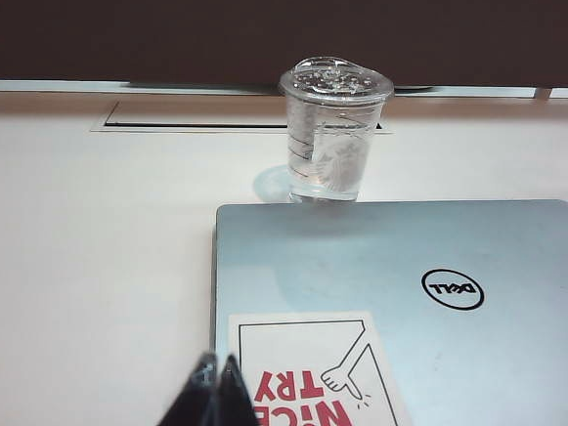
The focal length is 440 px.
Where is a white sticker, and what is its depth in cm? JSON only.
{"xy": [314, 366], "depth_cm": 25.0}
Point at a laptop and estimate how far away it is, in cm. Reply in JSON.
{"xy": [412, 249], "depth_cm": 34.5}
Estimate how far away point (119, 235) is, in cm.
37.9
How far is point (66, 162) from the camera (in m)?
0.491
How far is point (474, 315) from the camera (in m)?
0.287
